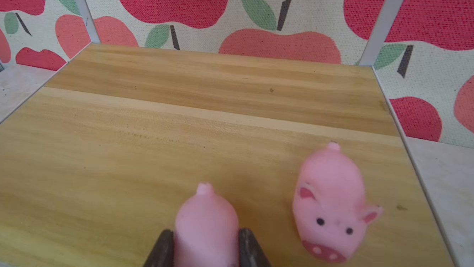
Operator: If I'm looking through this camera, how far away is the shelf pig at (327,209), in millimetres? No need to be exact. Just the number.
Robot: 102
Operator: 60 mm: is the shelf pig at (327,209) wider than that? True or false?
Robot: False
